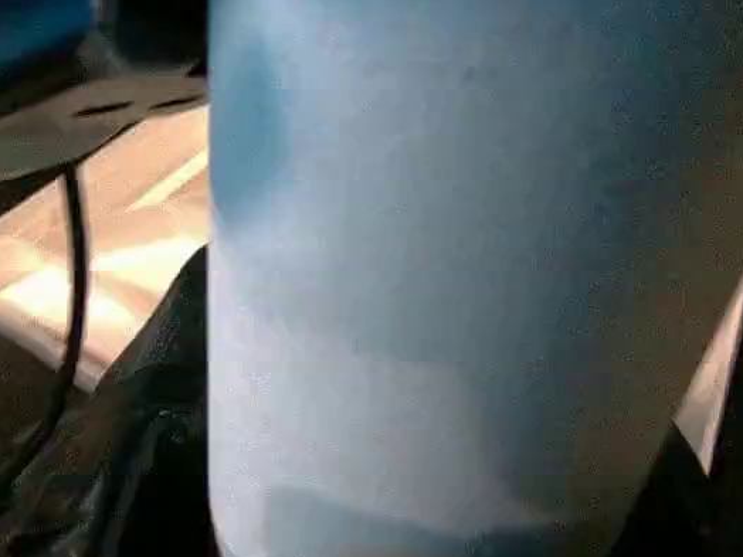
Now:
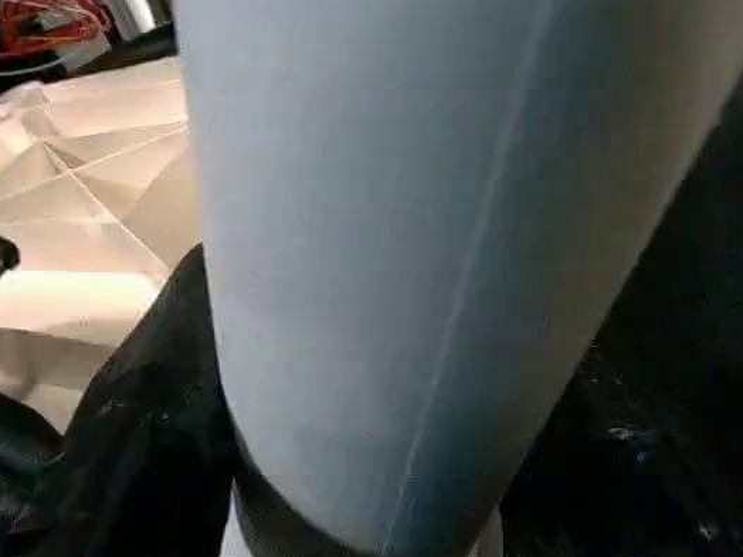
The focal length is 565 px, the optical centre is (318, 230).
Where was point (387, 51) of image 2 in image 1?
out of view
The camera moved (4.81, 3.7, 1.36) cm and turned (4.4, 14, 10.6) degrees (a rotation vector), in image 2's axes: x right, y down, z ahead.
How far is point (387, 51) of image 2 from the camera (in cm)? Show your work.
Match in image 1: out of view, so can't triangulate
Estimated depth ≈ 4.0 cm
